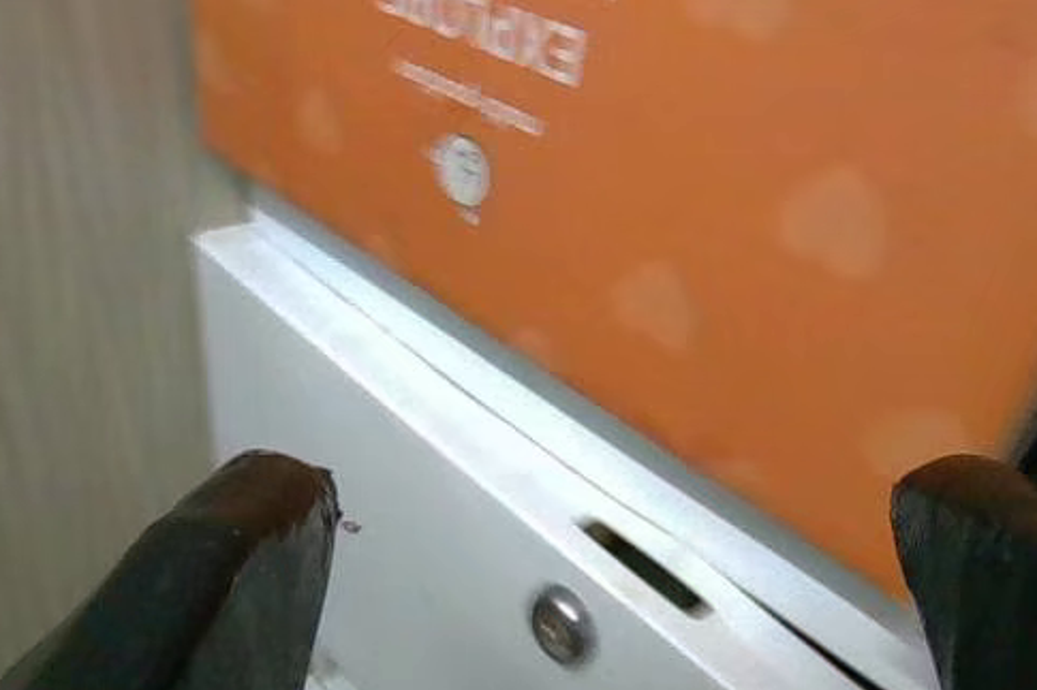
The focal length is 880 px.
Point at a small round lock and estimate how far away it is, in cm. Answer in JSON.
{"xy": [559, 624], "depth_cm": 21.5}
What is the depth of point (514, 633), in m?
0.232
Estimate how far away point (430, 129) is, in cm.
20.5
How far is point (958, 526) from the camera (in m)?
0.087
